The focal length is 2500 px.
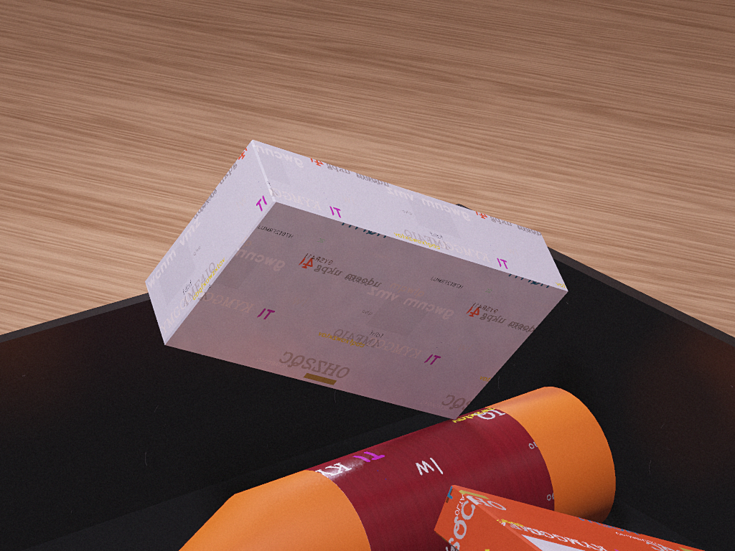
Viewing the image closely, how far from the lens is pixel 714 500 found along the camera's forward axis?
1.245 m

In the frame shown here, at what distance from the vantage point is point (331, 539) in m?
1.143

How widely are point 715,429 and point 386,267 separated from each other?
20.6 centimetres

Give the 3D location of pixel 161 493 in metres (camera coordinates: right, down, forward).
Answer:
(-0.107, 0.114, 1.299)

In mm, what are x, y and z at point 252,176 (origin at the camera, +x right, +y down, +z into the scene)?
(-51, -44, 1102)

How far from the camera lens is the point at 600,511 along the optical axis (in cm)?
124.1

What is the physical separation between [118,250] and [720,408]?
1.697 ft

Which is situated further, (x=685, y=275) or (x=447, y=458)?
(x=685, y=275)

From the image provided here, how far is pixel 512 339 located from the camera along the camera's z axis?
3.926ft

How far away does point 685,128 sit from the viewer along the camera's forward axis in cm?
182.5

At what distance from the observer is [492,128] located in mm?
1821

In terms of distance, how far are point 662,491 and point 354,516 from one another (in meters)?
0.200

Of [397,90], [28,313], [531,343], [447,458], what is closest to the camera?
[447,458]

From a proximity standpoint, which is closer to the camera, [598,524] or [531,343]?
[598,524]

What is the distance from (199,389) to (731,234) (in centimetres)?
48.6

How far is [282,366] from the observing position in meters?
1.163

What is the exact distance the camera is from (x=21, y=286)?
61.34 inches
